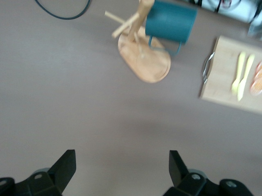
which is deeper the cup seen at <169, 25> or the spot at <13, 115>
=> The spot at <13, 115>
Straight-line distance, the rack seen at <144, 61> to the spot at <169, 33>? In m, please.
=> 0.228m
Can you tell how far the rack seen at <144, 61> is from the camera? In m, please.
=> 0.570m
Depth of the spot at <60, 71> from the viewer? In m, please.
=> 0.546m
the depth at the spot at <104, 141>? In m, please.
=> 0.597m
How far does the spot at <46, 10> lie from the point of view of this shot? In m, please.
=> 0.515m
